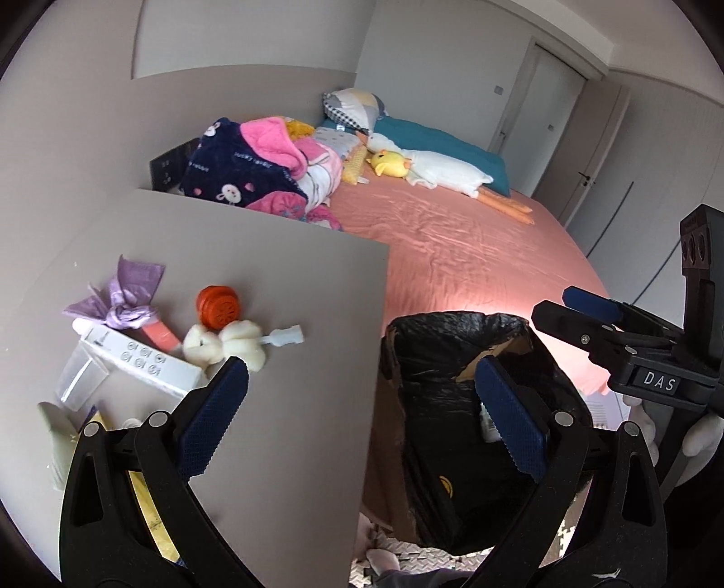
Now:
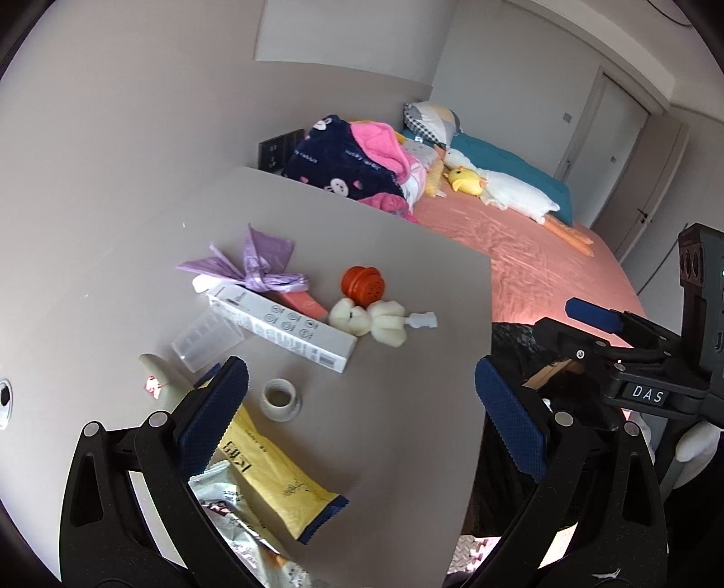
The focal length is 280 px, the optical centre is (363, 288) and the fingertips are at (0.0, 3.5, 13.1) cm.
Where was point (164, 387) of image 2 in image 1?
[49, 432]
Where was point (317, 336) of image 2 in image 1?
[164, 371]
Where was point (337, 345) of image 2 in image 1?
[183, 379]
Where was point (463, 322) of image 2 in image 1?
[339, 330]
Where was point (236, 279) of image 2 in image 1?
[102, 318]
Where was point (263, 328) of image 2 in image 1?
[122, 365]
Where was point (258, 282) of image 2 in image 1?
[115, 320]
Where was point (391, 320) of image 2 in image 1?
[239, 344]
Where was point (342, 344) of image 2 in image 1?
[187, 377]
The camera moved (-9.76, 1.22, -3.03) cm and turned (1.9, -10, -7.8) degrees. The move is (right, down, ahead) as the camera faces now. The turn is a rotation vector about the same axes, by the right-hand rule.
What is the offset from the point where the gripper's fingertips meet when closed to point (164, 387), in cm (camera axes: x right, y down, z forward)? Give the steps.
Same point in image 1: (49, 432)
Lens distortion: too large to triangulate
Depth by eye ≈ 14.7 cm
Right of the camera ≈ -13.6 cm
Down from the camera ≈ 6.8 cm
From the fingertips = (right, down, depth) - fingertips = (-13.6, 6.8, 14.7) - (0.0, 3.5, 13.1) = (-13.6, 3.3, 1.6) cm
Would closing now pinch that exact spot? no
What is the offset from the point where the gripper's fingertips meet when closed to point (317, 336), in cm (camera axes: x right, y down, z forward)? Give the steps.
Same point in image 1: (164, 371)
Lens distortion: too large to triangulate
Depth by eye ≈ 23.1 cm
Right of the camera = (x - centre x) · depth / focal length = (317 - 363) · 23.1 / 280 = -3.8 cm
Down from the camera = (y - centre y) · depth / focal length = (336 - 288) · 23.1 / 280 = 4.0 cm
From the fingertips = (right, down, depth) - fingertips = (-3.8, 4.0, 23.1) - (0.0, 3.5, 13.1) = (-3.8, 0.5, 10.0) cm
Would closing now pinch that exact spot? no
